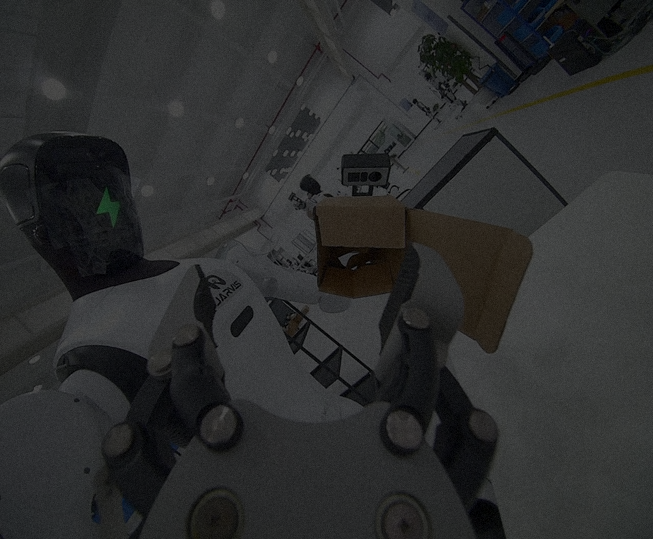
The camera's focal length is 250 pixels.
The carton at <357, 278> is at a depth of 25.6 centimetres.
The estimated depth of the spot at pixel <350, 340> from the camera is 299.9 centimetres.
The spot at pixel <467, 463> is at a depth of 6.0 centimetres.
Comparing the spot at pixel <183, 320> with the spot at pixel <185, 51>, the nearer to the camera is the spot at pixel <183, 320>.
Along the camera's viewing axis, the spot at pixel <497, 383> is 46.9 centimetres out.
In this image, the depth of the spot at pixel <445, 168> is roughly 101.5 centimetres.
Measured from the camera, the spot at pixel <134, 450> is 6.1 centimetres away.
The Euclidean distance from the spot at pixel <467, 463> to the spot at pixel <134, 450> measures 8.6 centimetres.
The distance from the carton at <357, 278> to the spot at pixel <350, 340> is 292.3 centimetres.
